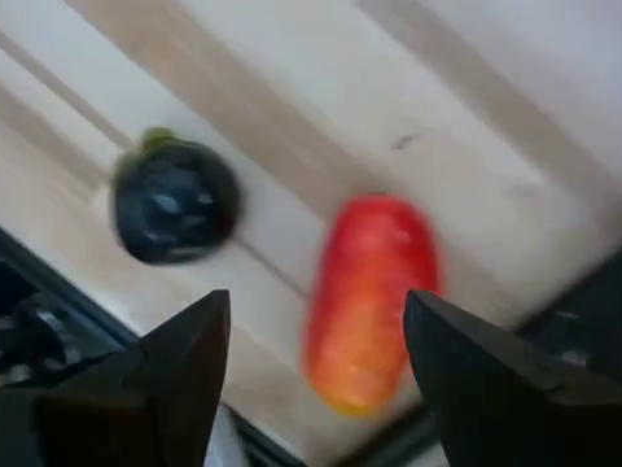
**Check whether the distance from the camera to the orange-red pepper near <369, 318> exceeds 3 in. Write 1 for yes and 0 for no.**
1

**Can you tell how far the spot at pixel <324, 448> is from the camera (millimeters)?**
It's roughly 296 mm from the lens.

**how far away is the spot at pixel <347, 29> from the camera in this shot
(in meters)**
The spot at pixel <347, 29> sits about 0.201 m away.

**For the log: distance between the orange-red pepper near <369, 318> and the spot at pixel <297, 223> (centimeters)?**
Around 7.0 cm.

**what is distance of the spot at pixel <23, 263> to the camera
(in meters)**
About 0.265 m.

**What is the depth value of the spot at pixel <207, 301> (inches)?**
The spot at pixel <207, 301> sits about 3.8 in away.

